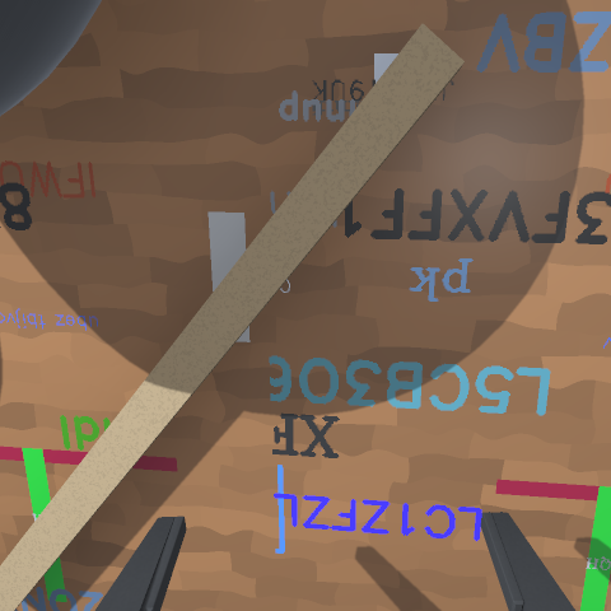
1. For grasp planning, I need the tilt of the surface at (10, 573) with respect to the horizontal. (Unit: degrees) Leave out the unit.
0
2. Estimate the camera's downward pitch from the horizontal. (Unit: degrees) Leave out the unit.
71
